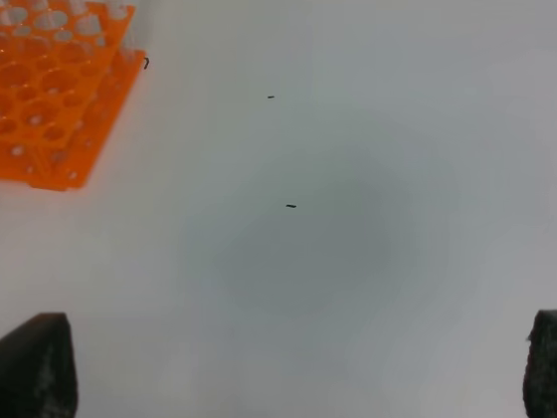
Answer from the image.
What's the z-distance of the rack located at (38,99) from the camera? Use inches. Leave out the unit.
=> 18.7
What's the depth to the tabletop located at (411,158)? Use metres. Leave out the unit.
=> 0.502
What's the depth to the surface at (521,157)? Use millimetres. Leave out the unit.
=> 498
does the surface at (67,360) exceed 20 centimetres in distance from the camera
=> nope
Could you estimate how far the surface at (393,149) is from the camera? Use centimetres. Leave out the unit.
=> 50.9
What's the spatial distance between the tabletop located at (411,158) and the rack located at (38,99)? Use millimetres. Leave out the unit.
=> 305
